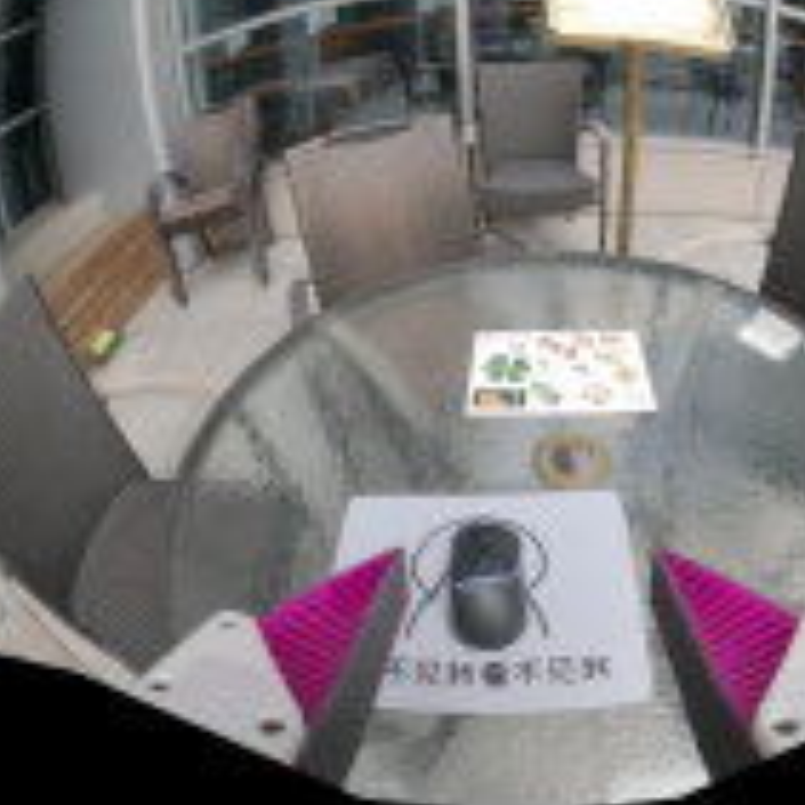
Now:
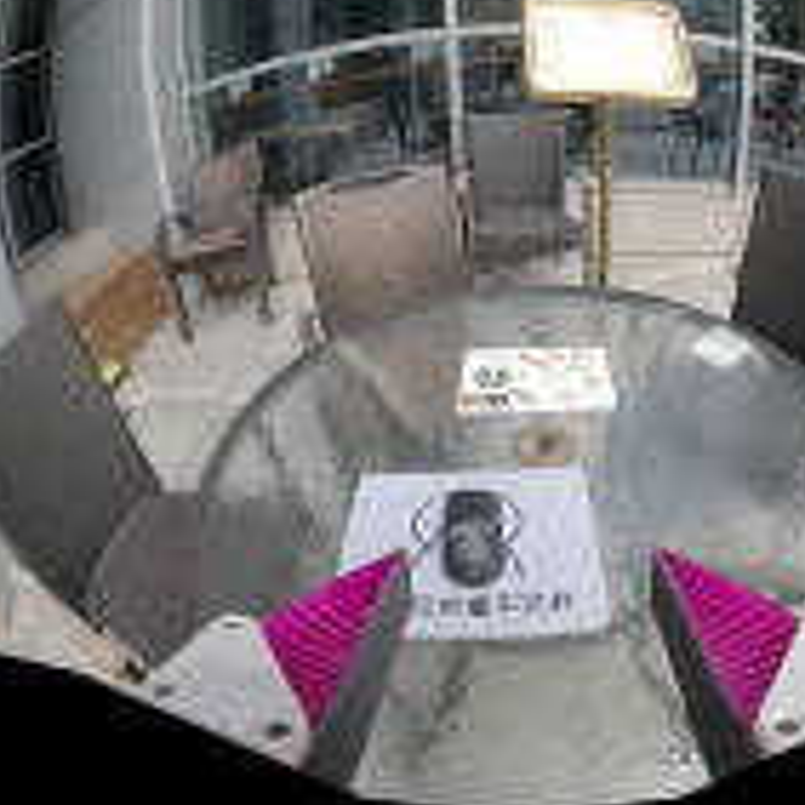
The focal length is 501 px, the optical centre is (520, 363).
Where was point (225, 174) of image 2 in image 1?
[220, 131]
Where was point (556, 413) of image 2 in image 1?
[585, 416]
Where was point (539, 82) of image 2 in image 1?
[560, 26]
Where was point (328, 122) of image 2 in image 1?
[329, 76]
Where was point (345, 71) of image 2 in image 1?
[348, 21]
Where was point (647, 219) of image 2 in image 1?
[665, 178]
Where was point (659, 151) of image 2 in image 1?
[672, 108]
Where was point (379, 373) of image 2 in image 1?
[374, 359]
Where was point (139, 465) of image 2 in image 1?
[122, 453]
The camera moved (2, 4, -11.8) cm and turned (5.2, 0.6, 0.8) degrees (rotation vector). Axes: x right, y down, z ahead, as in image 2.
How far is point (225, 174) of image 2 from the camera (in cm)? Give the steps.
Same point in image 1: (220, 131)
Lens distortion: too large to triangulate
Depth by eye ≈ 249.0 cm
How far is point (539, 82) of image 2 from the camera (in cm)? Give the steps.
Same point in image 1: (560, 26)
Lens distortion: too large to triangulate
Depth by eye ≈ 106.4 cm
